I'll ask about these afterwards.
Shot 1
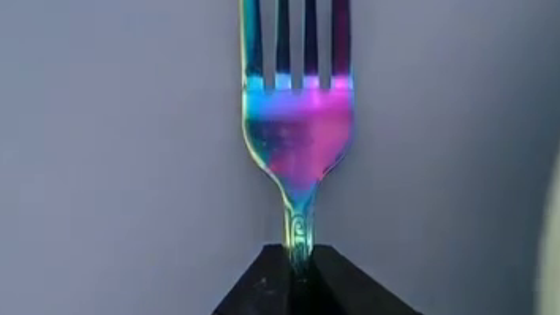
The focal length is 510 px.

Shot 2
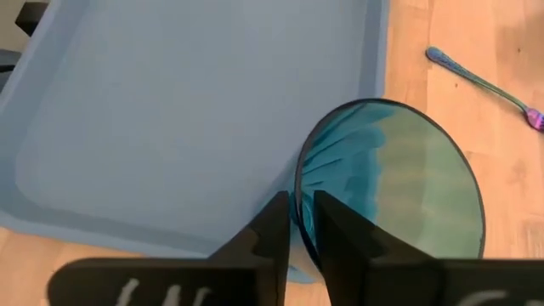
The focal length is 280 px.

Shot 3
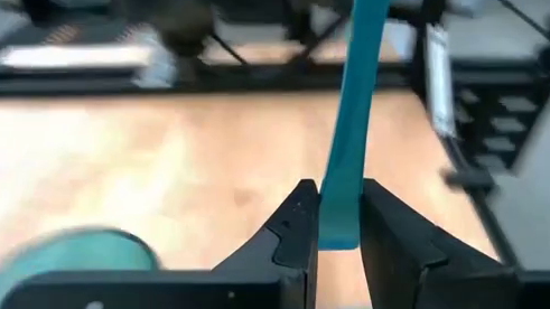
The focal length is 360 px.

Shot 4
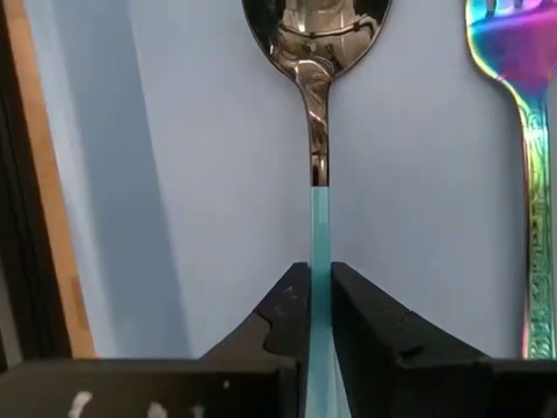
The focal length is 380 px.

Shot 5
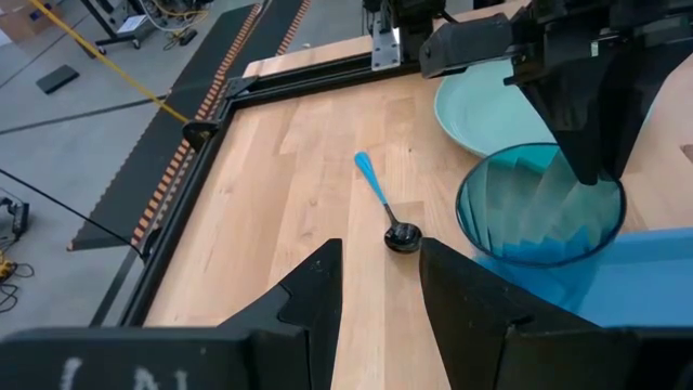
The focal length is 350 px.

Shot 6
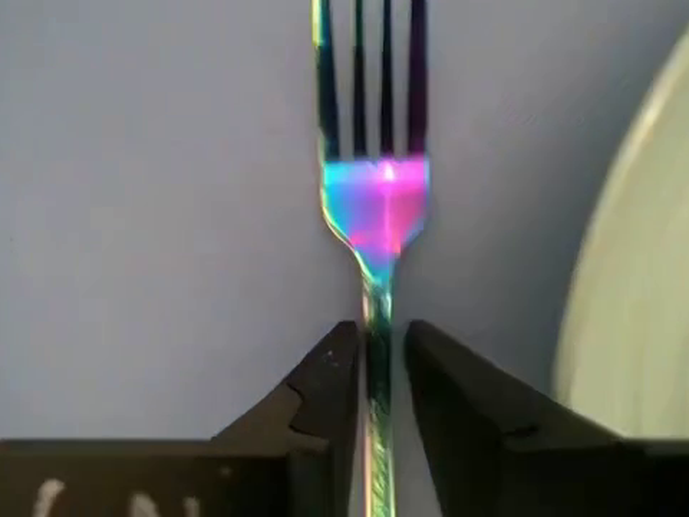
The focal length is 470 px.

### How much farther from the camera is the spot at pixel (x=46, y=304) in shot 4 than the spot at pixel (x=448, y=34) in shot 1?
2.4 cm.

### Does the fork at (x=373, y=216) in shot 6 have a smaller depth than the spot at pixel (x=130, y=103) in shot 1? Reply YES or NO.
YES.

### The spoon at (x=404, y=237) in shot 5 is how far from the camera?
38.5 cm.

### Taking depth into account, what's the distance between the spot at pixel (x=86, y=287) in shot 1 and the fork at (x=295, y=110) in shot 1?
7.0 cm.

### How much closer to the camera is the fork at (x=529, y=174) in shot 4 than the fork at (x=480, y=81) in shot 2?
22.2 cm.

